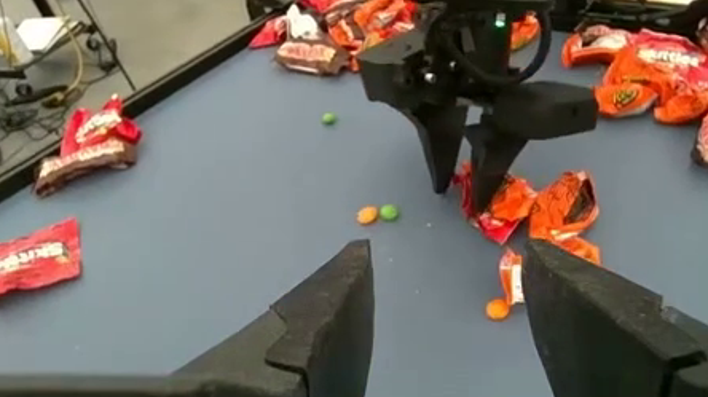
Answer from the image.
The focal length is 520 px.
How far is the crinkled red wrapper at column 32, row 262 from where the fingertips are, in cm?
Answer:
Around 42.3 cm.
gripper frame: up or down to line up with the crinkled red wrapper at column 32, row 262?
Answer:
Down.
